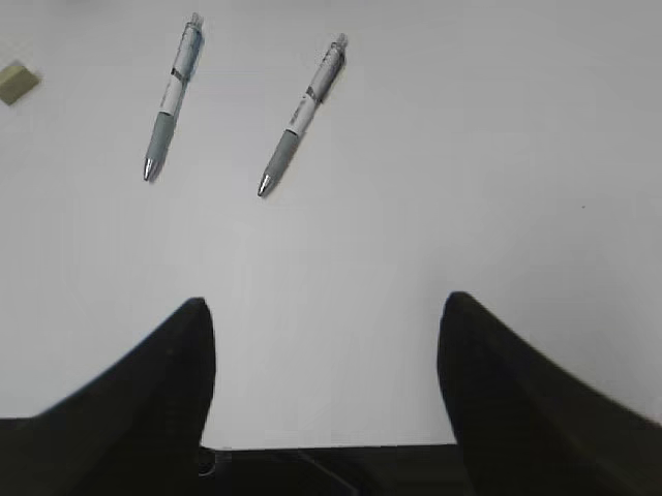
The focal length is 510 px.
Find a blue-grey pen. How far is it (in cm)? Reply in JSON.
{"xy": [332, 64], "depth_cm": 39.8}
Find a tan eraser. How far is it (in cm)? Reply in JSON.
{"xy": [17, 80], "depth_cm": 40.9}
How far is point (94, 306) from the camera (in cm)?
37.0
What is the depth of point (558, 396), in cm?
7.8
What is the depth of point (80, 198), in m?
0.392
